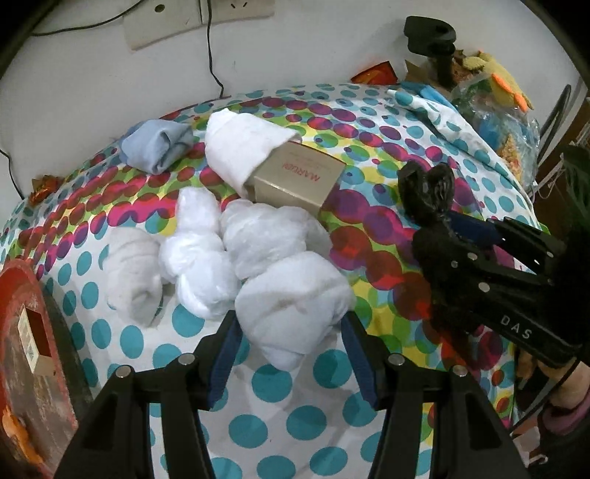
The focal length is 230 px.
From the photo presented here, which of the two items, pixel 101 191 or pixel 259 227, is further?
pixel 101 191

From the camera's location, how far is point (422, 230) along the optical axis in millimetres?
139

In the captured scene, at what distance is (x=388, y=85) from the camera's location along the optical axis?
0.935 feet

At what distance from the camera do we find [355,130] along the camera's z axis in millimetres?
218

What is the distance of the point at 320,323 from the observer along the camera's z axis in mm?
101

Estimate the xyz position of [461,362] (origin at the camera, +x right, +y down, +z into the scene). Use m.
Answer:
(0.129, 0.082, 0.122)

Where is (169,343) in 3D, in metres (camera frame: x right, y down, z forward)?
(-0.081, 0.059, 0.126)

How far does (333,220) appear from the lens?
0.167 metres

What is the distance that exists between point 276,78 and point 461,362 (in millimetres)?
380

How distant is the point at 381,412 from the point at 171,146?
25.9 centimetres

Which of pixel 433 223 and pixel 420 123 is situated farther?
pixel 420 123

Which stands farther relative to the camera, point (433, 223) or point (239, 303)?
point (433, 223)

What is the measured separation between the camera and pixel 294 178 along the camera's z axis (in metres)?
0.127

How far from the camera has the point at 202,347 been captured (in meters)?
0.082

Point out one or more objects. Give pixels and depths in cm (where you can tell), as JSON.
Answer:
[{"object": "red tray", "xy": [22, 350]}, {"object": "white cloth", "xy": [239, 143], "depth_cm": 14.2}, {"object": "yellow toy", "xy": [501, 74]}, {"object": "dotted tablecloth", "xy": [295, 405], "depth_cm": 11.5}, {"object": "tan box", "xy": [299, 177], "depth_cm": 12.7}, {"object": "knotted white plastic bag", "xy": [291, 294], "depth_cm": 9.9}]

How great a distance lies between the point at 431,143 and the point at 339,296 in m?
0.235

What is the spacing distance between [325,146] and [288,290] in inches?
6.44

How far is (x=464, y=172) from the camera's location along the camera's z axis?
0.669ft
